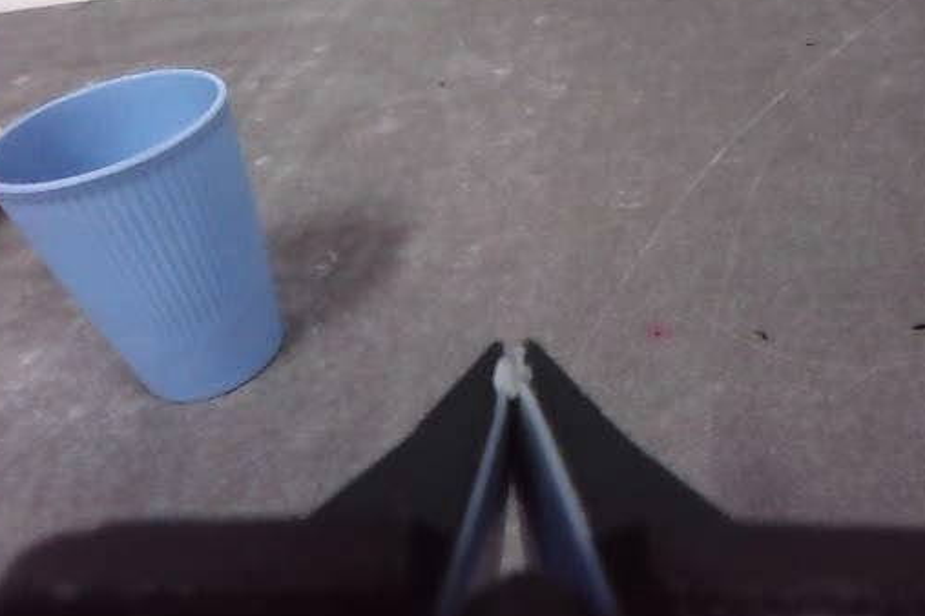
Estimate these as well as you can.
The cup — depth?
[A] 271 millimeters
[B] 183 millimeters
A
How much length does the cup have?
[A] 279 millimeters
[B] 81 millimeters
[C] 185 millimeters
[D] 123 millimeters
D
